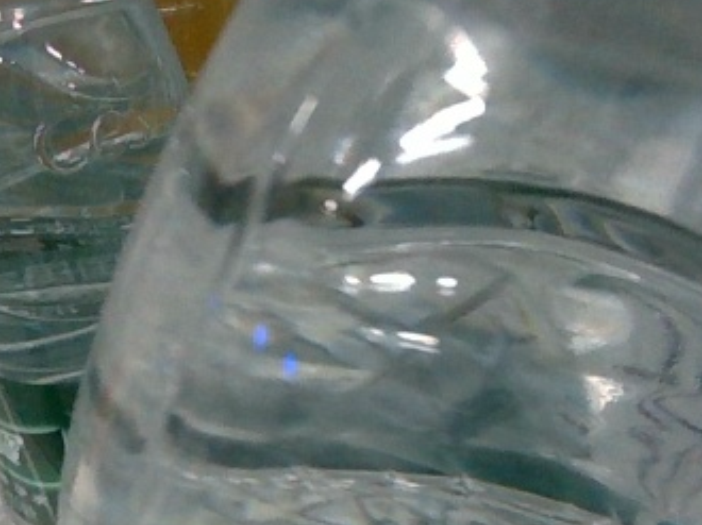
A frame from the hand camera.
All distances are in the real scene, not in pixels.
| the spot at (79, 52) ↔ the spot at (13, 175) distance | 2.5 cm |
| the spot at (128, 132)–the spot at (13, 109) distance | 2.0 cm |
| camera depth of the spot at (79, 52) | 14.6 cm |
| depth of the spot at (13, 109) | 14.6 cm |
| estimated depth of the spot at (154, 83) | 15.3 cm |
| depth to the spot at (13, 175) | 15.0 cm |
